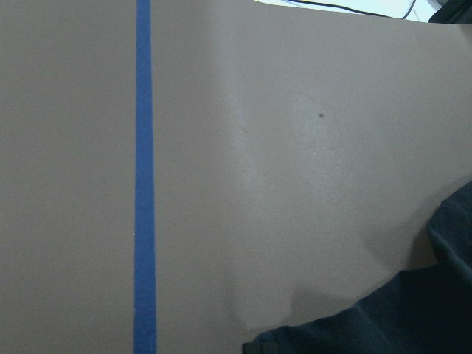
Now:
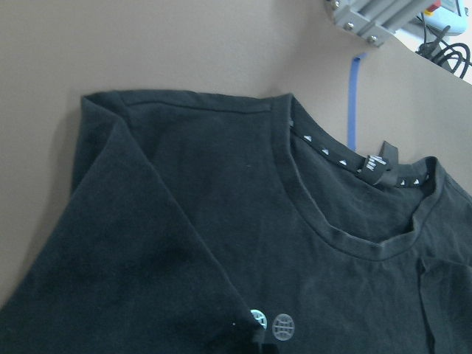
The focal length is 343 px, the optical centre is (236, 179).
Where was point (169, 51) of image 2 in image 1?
[443, 140]
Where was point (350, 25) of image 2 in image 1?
out of view
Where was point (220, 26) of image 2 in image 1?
[457, 96]
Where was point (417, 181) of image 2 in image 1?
out of view
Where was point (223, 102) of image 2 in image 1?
out of view
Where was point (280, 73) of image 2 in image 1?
out of view
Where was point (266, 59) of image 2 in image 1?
out of view
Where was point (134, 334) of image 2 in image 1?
out of view
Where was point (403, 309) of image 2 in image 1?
out of view
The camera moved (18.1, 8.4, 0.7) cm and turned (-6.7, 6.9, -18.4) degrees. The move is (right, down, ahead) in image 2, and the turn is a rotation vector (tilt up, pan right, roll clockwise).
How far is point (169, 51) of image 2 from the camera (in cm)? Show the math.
Match in image 1: (443, 140)
Lens distortion: small
Without the rotation = (443, 140) rotated by (6.7, -6.9, 18.4) degrees = (400, 161)
Disparity in x = 400 - 169 = 231 px
Pixels from centre = 400 - 236 = 164 px
Depth = (focal length * move right - pixels from centre * move ahead) / disparity = (343 * 18.1 - 164 * 0.7) / 231 = (6208.3 - 114.8) / 231 = 6093.5 / 231 = 26.4 cm
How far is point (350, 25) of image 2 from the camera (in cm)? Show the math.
Match in image 1: out of view, so can't triangulate
Estimated depth ≈ 34.6 cm
